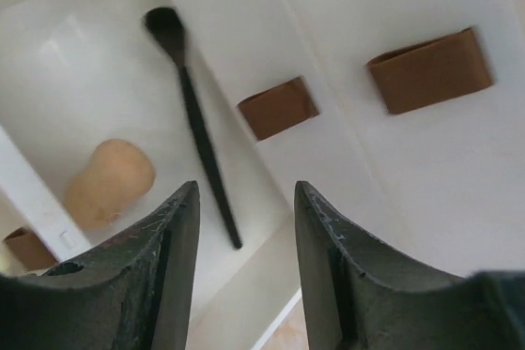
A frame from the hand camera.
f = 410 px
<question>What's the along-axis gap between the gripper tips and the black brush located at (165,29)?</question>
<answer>112 millimeters.</answer>
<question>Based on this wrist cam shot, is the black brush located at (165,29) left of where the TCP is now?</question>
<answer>Yes.</answer>
